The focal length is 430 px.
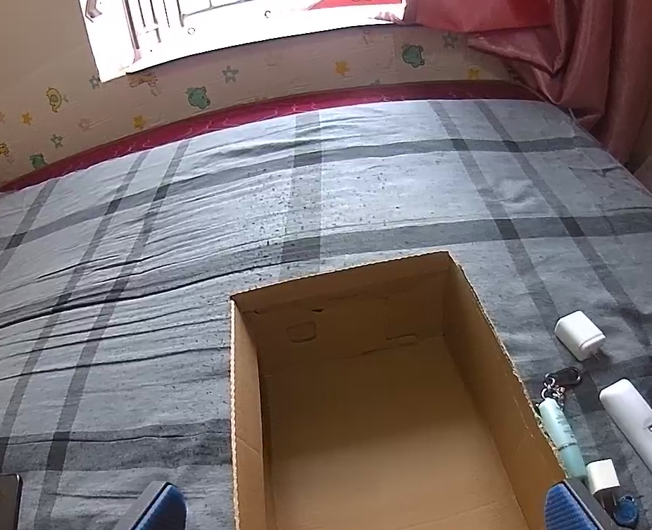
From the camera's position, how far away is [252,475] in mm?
283

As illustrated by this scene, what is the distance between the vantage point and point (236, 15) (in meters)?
1.696

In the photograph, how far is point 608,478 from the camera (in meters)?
0.289

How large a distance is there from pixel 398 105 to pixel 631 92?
0.885 metres

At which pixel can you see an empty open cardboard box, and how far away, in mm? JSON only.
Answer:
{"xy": [258, 437], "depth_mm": 316}

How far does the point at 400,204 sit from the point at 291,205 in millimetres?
185

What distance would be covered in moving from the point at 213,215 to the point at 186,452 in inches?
18.09

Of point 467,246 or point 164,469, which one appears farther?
point 467,246

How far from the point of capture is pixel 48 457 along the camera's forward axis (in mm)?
413

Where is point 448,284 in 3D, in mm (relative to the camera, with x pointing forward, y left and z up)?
(417, -121, -17)

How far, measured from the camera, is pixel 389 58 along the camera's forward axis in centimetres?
130.6

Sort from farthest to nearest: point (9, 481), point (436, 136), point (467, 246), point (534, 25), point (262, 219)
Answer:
point (534, 25)
point (436, 136)
point (262, 219)
point (467, 246)
point (9, 481)

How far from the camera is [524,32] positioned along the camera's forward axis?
116.1 centimetres

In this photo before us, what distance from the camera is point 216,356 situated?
0.503m

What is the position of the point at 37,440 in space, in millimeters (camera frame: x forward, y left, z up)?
(432, 376, -198)

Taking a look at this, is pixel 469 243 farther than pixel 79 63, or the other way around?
pixel 79 63

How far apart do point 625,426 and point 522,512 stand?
0.484 feet

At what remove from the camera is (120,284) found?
65.9 centimetres
